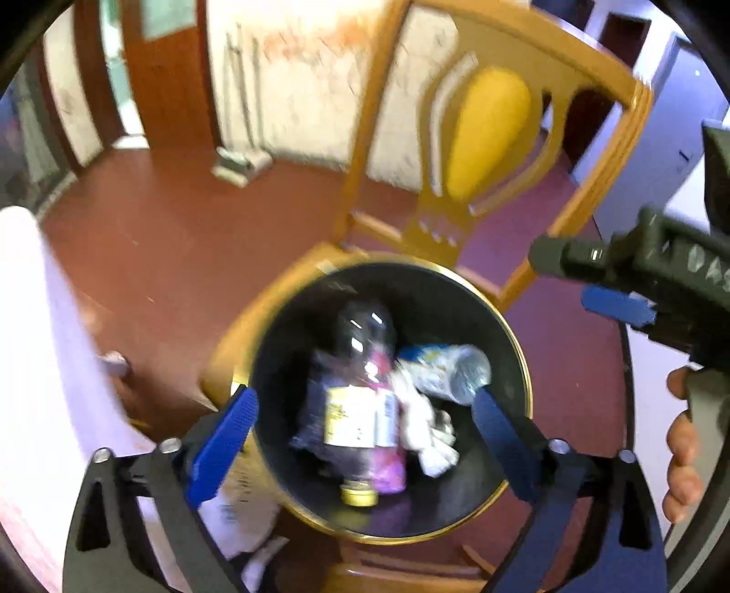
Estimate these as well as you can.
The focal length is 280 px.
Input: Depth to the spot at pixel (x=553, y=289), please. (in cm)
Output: 117.5cm
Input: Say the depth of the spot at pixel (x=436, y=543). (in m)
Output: 0.602m
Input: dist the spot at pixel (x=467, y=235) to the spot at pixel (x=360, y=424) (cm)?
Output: 37.8cm
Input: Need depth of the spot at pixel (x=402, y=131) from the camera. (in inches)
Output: 42.1in
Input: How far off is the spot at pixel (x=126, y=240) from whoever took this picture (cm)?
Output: 97.7cm
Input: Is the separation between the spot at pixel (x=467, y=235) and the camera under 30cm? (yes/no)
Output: no
